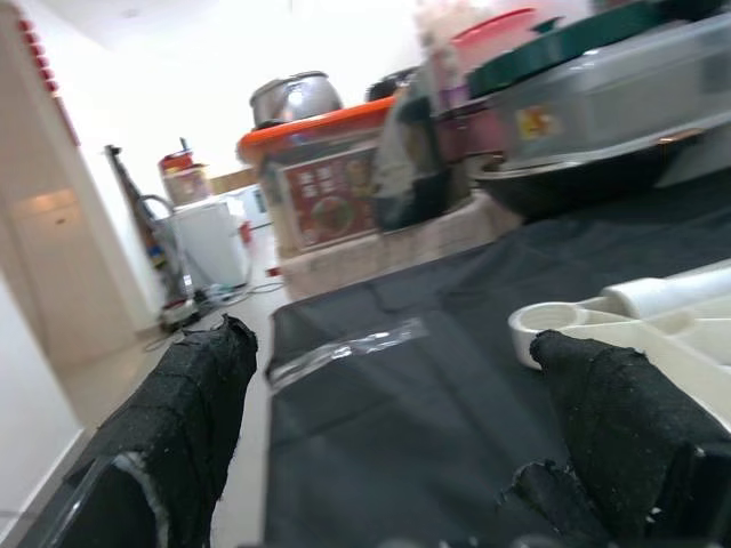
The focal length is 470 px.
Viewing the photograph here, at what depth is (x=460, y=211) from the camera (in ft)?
3.559

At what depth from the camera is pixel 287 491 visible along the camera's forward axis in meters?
0.309

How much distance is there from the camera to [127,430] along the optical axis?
64mm

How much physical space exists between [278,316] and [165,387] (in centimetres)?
61.7

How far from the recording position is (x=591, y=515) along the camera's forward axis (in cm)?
8.1

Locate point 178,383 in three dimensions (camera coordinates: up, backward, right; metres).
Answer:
(-0.017, -0.074, -0.030)

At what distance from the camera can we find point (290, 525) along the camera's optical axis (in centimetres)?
27.9

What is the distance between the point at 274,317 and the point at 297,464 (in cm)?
36.8

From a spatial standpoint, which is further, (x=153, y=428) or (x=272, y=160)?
(x=272, y=160)

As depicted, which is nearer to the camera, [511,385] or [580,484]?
[580,484]

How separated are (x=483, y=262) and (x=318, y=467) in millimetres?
414

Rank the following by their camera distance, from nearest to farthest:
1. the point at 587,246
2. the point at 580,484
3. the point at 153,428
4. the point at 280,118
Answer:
the point at 153,428 → the point at 580,484 → the point at 587,246 → the point at 280,118

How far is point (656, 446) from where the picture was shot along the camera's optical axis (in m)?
0.066

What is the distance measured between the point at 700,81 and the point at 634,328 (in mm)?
612

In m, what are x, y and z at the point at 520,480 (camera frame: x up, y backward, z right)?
(-0.041, -0.093, 0.030)

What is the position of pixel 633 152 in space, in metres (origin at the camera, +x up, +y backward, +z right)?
(0.182, -0.690, 0.392)

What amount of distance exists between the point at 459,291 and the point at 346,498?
1.101ft

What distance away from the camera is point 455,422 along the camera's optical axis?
1.086ft

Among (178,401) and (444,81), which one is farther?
(444,81)

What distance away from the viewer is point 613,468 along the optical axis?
0.076 m

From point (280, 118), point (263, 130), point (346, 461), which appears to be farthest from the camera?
point (280, 118)

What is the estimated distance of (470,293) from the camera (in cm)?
55.9
